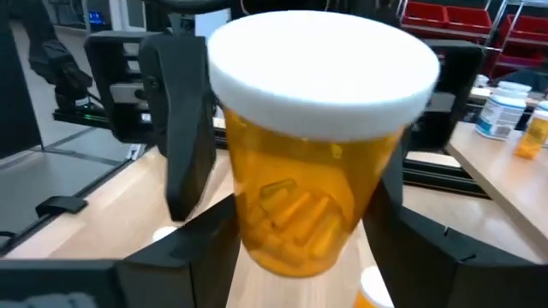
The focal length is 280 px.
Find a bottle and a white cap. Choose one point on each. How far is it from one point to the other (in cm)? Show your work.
Bottle: at (505, 106), depth ≈ 40.6 cm
White cap: at (322, 74), depth ≈ 5.6 cm
Offset across the image ≈ 33.7 cm
Depth offset = 40.6 - 5.6 = 35.0 cm
Straight-line distance = √(offset across the image² + depth offset²) = √(33.7² + 35.0²) = 48.6 cm
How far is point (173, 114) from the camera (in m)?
0.094
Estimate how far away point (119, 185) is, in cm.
46.0
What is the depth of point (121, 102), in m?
0.142
